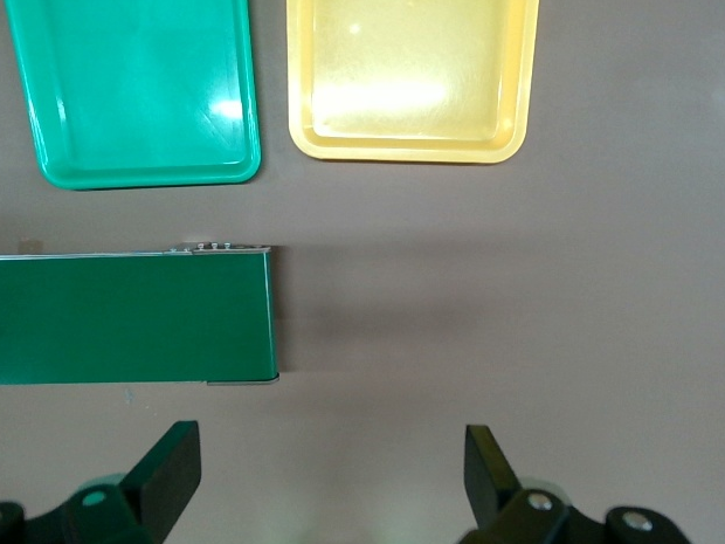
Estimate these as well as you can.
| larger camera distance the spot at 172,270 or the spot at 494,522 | The spot at 172,270. |
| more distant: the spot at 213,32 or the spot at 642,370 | The spot at 642,370. |
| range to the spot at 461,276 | 22 inches. |
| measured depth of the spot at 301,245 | 22 inches. |
